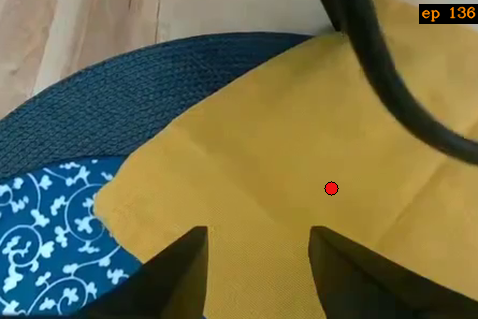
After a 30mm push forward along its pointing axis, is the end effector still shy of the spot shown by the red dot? Yes
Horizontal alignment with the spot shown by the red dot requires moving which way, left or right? Right
